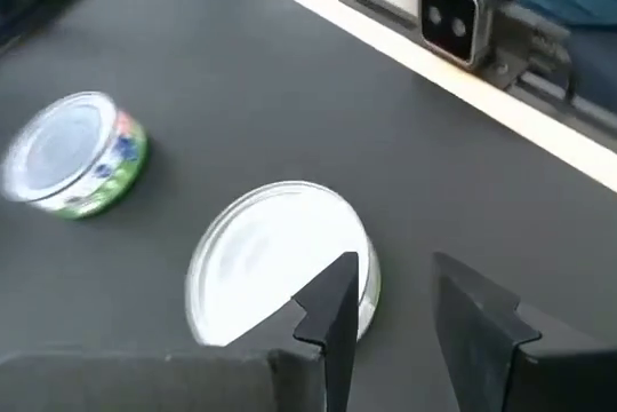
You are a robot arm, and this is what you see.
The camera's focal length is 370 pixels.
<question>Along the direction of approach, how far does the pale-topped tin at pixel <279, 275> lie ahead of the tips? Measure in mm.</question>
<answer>Around 45 mm to go.</answer>
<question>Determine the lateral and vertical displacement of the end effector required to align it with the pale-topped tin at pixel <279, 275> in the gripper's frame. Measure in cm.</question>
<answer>Shift 4.5 cm left and 2.6 cm down.</answer>
